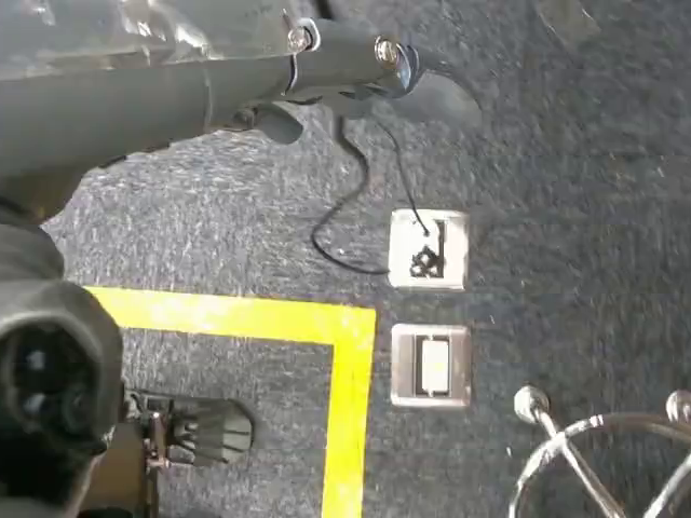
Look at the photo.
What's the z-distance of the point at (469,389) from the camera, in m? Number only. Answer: 0.690
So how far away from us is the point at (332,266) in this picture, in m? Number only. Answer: 0.740
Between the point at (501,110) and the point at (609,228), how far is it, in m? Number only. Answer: 0.242
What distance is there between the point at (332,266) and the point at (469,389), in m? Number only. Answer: 0.283
